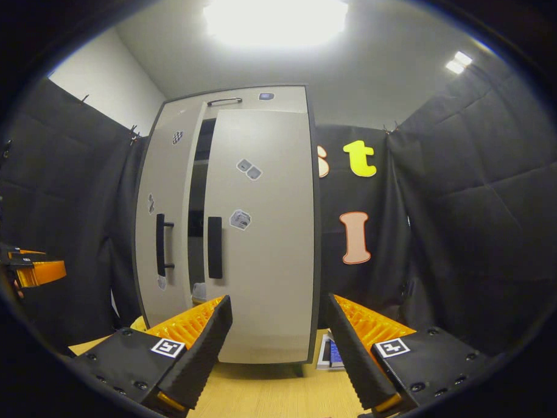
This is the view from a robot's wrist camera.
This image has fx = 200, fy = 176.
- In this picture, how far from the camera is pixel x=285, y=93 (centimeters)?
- Its depth is about 52.2 cm.
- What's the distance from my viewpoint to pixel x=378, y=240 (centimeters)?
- Looks like 99.7 cm.
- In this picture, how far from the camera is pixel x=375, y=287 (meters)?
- 0.929 m.
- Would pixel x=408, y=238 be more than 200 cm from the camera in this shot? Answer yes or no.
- No
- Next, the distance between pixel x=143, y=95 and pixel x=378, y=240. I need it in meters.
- Estimated: 2.348 m.
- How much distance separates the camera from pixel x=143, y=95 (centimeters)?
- Maybe 119.2 cm.
